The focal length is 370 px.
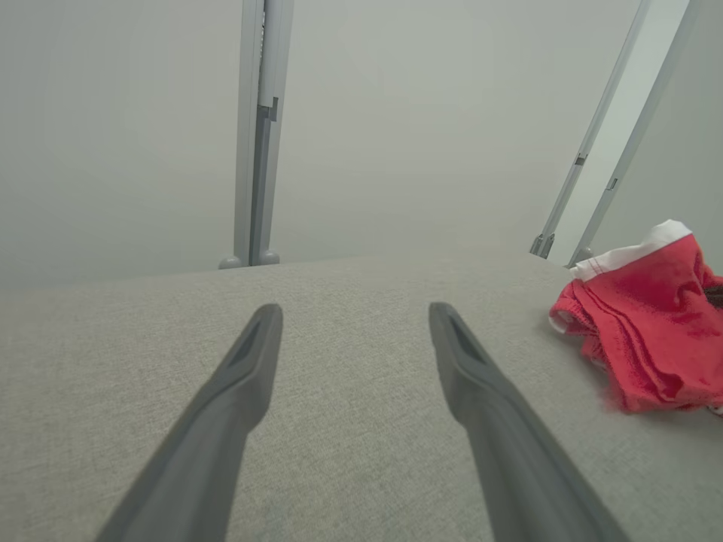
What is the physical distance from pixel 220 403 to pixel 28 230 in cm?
55.6

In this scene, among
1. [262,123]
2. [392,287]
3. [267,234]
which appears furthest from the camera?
[267,234]

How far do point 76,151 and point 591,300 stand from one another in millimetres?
592

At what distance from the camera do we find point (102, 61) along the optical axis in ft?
1.420

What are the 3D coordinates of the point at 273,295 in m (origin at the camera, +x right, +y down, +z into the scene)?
(-0.073, 0.021, 0.305)

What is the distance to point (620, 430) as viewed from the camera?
234 mm

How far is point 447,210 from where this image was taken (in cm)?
88.8

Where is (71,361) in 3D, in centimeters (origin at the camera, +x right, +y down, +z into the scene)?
(-16.0, 5.0, 19.6)

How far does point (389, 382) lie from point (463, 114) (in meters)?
0.708

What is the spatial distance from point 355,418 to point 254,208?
517 mm

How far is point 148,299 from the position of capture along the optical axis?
10.77 inches

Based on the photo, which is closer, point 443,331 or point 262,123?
point 443,331

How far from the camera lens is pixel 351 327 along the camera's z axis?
0.914ft

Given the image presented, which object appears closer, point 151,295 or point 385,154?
point 151,295

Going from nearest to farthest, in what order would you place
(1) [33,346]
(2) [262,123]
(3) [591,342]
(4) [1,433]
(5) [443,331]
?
(5) [443,331]
(4) [1,433]
(1) [33,346]
(3) [591,342]
(2) [262,123]

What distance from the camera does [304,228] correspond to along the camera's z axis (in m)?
0.708

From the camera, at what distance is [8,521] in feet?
0.395

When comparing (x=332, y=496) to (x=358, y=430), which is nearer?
(x=332, y=496)

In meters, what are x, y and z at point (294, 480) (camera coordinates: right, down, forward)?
(-0.029, 0.093, 0.157)

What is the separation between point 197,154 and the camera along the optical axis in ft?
1.770

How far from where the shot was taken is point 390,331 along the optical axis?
0.927 ft

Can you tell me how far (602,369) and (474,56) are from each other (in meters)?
0.662

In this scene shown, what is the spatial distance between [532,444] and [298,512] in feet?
0.402
